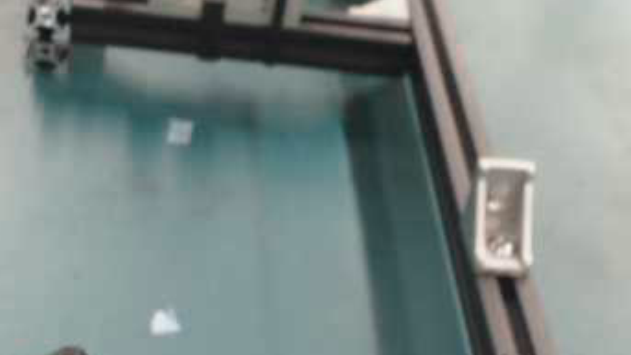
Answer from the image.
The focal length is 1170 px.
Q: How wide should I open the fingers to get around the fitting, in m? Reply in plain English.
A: It measures about 0.020 m.
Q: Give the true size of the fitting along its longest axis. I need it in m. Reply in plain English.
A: My estimate is 0.039 m.
